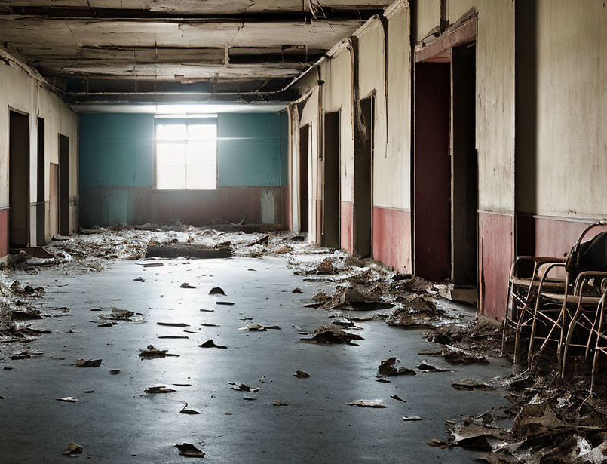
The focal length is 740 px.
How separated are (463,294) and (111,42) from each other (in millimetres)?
7220

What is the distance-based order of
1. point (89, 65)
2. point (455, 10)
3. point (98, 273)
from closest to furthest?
point (455, 10)
point (98, 273)
point (89, 65)

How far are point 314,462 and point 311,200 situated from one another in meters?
12.2

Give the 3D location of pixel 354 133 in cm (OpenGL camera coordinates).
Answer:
(74, 142, -1069)

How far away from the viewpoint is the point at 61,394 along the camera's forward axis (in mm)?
4039

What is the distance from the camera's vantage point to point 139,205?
19.4 meters

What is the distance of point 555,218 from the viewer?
5.16 m

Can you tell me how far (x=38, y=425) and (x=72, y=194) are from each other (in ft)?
51.0

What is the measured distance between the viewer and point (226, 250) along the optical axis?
13.0 m

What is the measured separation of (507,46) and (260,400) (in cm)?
346

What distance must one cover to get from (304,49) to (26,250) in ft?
18.4

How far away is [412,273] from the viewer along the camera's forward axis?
816 cm

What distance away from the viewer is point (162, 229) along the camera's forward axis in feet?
60.6

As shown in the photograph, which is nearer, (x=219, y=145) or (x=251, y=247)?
(x=251, y=247)

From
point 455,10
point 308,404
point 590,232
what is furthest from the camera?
point 455,10

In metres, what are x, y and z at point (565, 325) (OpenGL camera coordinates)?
(1.58, -0.56, -4.48)

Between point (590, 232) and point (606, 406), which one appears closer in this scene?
point (606, 406)

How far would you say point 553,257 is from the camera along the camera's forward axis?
4983 mm

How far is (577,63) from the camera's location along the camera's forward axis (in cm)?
476

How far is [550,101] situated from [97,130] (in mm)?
15752

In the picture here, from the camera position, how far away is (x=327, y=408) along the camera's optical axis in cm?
380

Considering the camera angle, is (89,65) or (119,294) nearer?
(119,294)

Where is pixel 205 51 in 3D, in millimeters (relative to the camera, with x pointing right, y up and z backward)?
(-1701, 3127, -12752)
